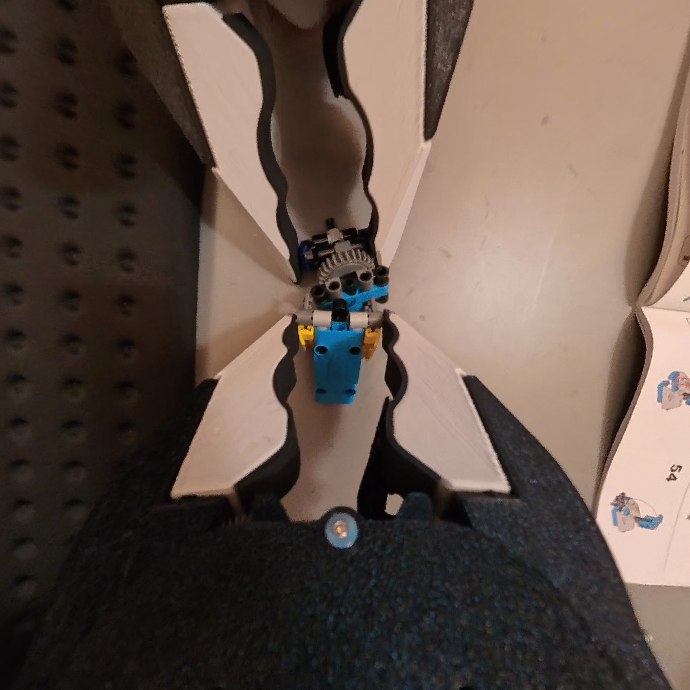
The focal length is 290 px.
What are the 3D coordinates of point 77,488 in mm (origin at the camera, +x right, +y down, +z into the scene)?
(-139, 75, 150)

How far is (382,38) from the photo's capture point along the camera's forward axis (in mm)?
84

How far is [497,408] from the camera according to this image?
0.081m

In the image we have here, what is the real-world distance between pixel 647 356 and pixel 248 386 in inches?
8.70

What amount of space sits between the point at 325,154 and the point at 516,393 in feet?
0.592

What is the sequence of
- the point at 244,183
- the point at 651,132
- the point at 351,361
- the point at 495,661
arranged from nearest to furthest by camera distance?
the point at 495,661 < the point at 244,183 < the point at 351,361 < the point at 651,132

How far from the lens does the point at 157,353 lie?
5.91 inches

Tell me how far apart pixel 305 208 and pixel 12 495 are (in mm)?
211

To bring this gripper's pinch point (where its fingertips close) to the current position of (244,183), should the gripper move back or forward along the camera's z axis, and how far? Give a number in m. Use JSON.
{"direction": "back", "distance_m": 0.038}

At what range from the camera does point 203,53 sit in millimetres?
87

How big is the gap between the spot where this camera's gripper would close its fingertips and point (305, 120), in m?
0.109

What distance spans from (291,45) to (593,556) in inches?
9.13

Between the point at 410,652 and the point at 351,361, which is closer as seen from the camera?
the point at 410,652

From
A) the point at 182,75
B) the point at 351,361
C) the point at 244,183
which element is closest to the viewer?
the point at 182,75

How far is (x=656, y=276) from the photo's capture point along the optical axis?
167 mm

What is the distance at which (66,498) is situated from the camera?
0.491 feet

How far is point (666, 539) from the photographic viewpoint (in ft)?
0.633

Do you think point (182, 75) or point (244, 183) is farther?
point (244, 183)

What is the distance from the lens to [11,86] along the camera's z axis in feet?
0.412

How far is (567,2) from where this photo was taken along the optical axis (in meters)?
0.156

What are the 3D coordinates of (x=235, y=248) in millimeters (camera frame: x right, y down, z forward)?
(-62, -55, 164)

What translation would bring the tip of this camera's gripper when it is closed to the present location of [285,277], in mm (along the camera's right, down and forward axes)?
(-33, -23, 15)

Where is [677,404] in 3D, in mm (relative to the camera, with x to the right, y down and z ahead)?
(198, 36, 172)

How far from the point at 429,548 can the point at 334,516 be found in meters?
0.017

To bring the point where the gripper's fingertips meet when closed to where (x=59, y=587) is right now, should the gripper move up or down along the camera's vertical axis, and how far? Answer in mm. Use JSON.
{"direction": "down", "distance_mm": 55}

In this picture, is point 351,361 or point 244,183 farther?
point 351,361

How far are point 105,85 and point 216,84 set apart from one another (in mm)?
84
